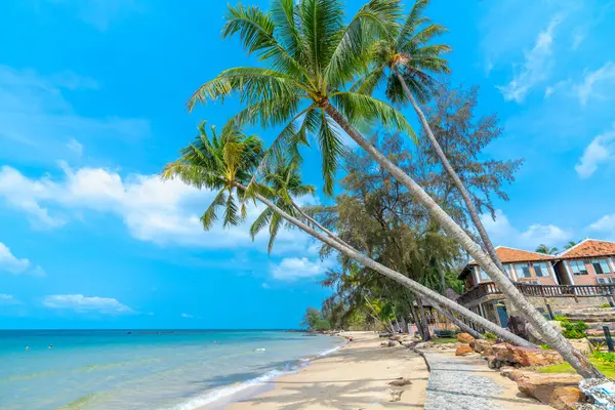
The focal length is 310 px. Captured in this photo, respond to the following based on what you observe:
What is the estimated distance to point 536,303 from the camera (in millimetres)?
15164

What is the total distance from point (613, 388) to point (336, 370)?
1174cm

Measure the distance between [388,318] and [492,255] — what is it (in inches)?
1058

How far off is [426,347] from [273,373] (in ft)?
26.9

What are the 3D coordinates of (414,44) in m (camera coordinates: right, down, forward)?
(3.85, -5.76, 11.23)

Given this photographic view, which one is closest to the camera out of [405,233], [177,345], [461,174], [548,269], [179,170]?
[179,170]

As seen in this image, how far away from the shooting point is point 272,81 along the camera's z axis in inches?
272

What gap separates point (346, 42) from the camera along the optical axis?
20.9 feet

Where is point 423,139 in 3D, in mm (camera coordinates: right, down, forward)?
(4991, -2792, 13422)

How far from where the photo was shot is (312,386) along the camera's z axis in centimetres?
1066

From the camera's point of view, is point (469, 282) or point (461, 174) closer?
point (461, 174)

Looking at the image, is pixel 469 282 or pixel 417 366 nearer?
pixel 417 366

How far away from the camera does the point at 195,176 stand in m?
10.9

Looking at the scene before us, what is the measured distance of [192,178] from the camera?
10.9 metres

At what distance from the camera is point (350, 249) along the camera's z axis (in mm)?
8352

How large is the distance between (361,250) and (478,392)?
37.2 ft

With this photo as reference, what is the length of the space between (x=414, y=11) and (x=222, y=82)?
8316mm

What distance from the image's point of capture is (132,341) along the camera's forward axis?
58.1m

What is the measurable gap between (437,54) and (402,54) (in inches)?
73.5

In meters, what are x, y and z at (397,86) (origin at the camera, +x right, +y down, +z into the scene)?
(3.31, -4.37, 11.55)

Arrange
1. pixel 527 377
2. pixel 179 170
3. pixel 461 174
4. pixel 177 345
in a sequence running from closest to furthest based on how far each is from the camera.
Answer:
1. pixel 527 377
2. pixel 179 170
3. pixel 461 174
4. pixel 177 345

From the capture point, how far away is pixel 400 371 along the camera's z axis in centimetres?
1152

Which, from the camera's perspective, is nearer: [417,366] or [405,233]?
[417,366]
